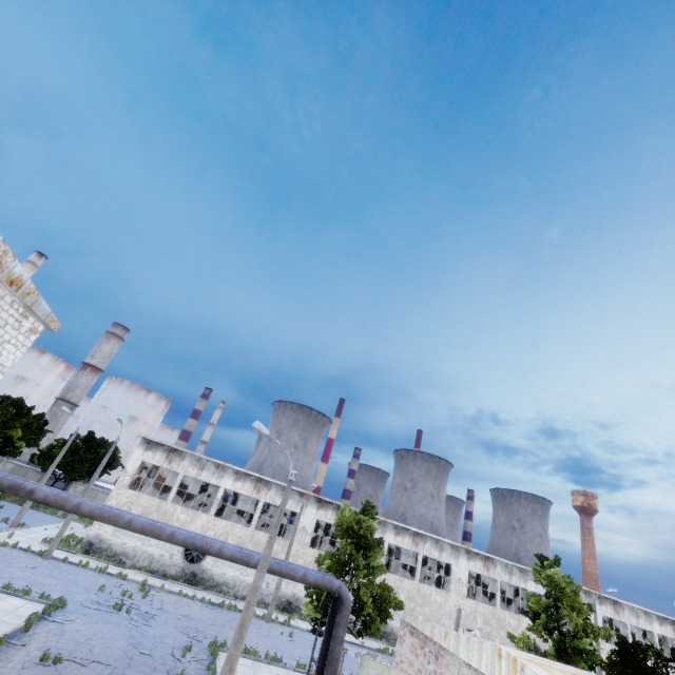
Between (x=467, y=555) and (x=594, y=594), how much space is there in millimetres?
17404

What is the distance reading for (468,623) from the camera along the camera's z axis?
34.7m

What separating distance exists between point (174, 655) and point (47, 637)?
220 inches

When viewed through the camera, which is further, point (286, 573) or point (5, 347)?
point (286, 573)

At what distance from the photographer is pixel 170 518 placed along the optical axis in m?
30.9

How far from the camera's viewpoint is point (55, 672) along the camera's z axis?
12.6m

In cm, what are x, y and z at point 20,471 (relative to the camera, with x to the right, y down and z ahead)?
(-4120, 1748, 4388)

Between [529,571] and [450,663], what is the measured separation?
121 feet

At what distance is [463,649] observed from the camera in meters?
10.7

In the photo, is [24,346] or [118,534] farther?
[118,534]

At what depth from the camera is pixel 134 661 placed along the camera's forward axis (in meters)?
15.0

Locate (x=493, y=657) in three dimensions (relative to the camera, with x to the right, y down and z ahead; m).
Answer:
(4.44, 9.14, 9.64)

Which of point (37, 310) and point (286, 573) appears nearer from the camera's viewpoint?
point (37, 310)

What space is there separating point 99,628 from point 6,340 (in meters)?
15.2

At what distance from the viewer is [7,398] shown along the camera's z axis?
38969mm

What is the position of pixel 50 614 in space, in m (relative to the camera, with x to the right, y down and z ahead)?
(-14.05, 13.54, 16.50)

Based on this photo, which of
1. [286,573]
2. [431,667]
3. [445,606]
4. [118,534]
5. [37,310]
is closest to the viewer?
[431,667]

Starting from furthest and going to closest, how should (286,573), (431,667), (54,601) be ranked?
(54,601)
(286,573)
(431,667)

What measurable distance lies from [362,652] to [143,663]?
18.9 metres

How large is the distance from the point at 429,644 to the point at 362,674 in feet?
9.19

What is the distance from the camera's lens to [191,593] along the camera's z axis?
27438 millimetres

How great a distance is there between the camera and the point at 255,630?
23.9 metres

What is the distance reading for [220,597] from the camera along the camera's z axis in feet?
94.7
